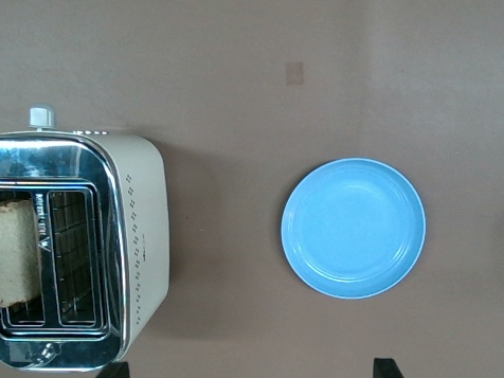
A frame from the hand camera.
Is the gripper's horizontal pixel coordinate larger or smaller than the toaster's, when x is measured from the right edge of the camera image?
smaller
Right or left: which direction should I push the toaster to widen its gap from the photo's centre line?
left
